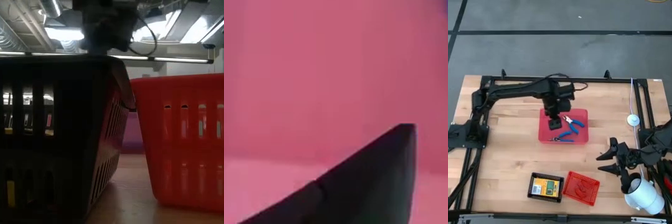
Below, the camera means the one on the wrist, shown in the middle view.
what is distance of point (x=271, y=36) to the camera
Report lengths in mm. Reply in plain English. -> Point (x=271, y=36) lies at roughly 238 mm from the camera.
depth from camera for point (x=360, y=221)
Report lengths in mm. Reply in plain English. -> The distance from the camera to point (x=360, y=221) is 69 mm.
What is the depth value of point (x=296, y=169) (mm)? Reply in plain English. -> In this image, the depth of point (x=296, y=169) is roughly 261 mm.
From the camera, how far is point (x=367, y=131) (mm)? Reply in plain English. -> The depth of point (x=367, y=131) is 257 mm.
how far point (x=326, y=217) from point (x=296, y=169)
Report lengths in mm. Reply in plain English. -> Point (x=326, y=217) and point (x=296, y=169) sit about 197 mm from each other.
Next, the distance between point (x=440, y=156) and point (x=367, y=131). Report lengths in mm. Reply in plain English. -> The distance separating point (x=440, y=156) and point (x=367, y=131) is roughly 45 mm.
how far away is point (x=326, y=217) from the camera in this shot
Report lengths in mm. Reply in plain English. -> Seen from the camera, point (x=326, y=217) lies at a depth of 66 mm.
For this image, determine the depth of point (x=390, y=47). Report lengths in mm. Reply in plain English. -> Measured from the camera, point (x=390, y=47) is 242 mm away.
